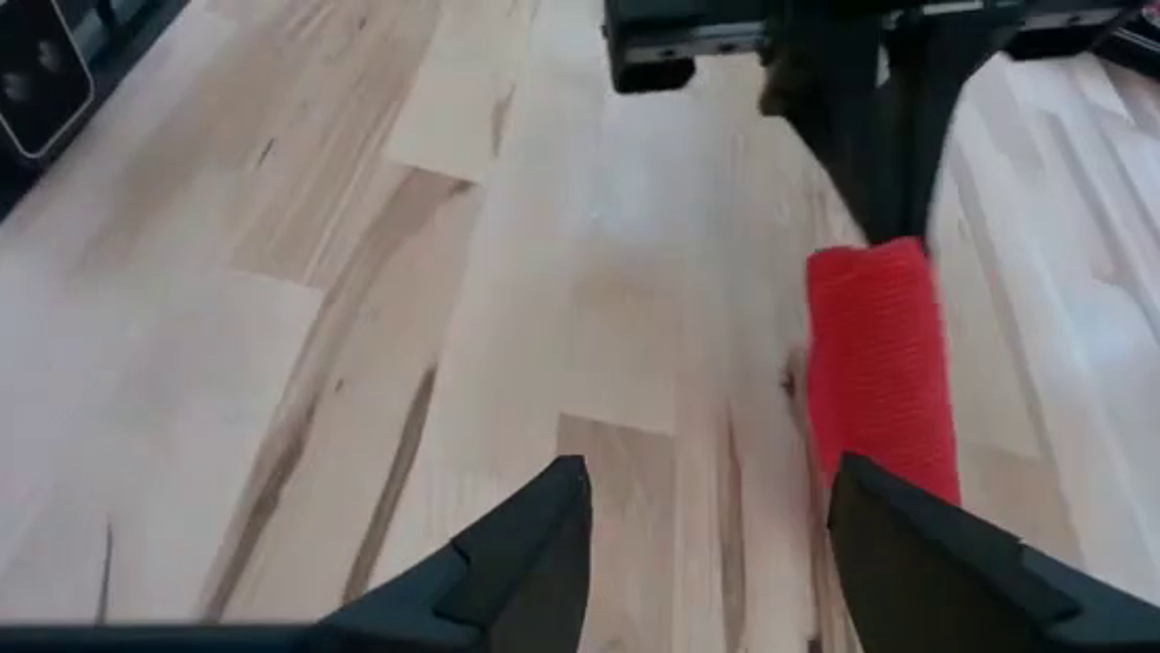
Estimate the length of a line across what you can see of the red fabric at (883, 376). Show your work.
Real size ≈ 4.2 cm
Edges: (807, 385), (946, 369)
Apparent size = √((946 − 807)² + (385 − 369)²) = 140 px
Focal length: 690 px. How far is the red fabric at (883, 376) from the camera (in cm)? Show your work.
Depth = focal length × real size / apparent size = 690 × 4.2 / 140 = 20.7 cm
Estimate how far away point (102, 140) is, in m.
0.24
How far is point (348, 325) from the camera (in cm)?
23.4
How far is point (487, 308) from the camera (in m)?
0.26
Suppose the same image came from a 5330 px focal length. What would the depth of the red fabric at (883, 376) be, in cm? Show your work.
Depth = focal length × real size / apparent size = 5330 × 4.2 / 140 = 159.9 cm
